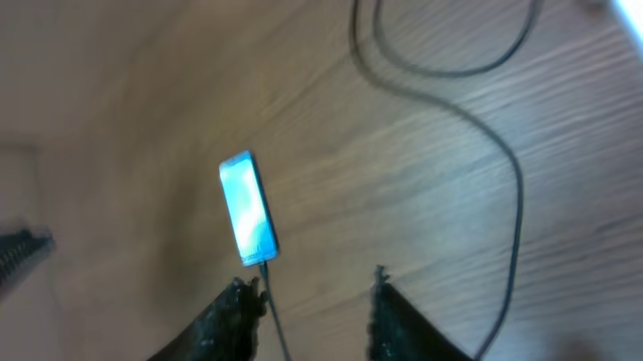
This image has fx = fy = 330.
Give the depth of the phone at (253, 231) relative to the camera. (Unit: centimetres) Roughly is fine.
That's 49 cm.

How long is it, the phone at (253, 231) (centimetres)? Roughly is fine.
Around 17 cm, longest side.

